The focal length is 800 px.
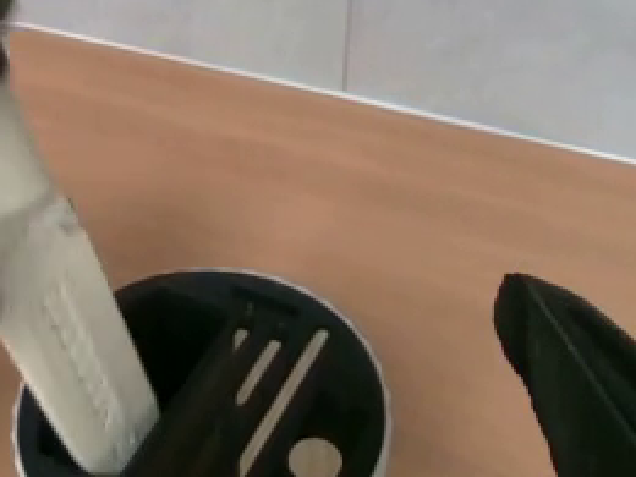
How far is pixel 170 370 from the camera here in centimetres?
34.6

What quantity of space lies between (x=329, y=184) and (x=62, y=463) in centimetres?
51.5

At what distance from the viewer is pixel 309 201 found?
29.58 inches

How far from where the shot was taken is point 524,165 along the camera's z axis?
79.4 cm

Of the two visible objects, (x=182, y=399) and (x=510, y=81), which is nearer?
(x=182, y=399)

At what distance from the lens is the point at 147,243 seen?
699 mm

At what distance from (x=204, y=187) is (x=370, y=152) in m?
0.165

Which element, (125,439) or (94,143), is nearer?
(125,439)

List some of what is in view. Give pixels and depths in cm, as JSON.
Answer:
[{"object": "cream-handled knife", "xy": [45, 294], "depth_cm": 25.9}]

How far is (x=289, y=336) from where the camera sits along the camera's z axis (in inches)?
12.92

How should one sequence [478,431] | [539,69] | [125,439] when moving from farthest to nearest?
[539,69], [478,431], [125,439]

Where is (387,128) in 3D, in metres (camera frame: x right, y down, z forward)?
(0.064, -0.108, 0.845)

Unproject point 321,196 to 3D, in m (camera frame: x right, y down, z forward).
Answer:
(0.000, -0.037, 0.758)

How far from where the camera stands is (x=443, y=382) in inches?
23.43

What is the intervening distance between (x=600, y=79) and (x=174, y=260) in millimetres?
399

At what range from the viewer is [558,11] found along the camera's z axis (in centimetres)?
74.5

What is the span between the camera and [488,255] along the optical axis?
69.7 centimetres

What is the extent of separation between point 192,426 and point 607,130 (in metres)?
0.604
